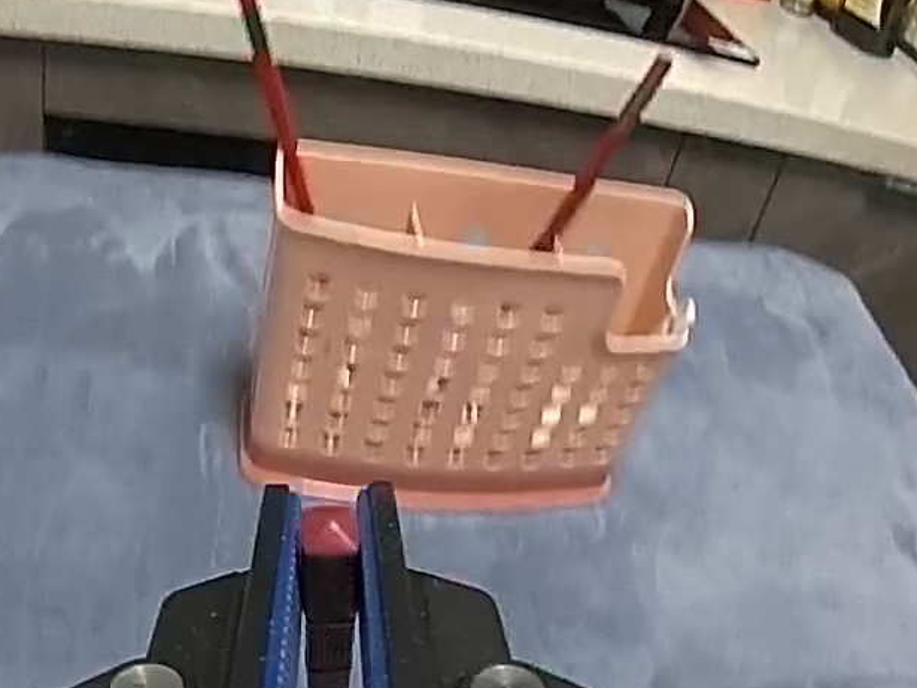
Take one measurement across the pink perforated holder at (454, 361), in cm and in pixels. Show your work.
Real size ≈ 16.0 cm
Opposite edges: (450, 506), (494, 166)
Apparent size = √((494 - 450)² + (506 - 166)²) = 343 px
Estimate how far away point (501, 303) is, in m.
0.351
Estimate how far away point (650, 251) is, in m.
0.411
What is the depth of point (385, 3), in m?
0.813
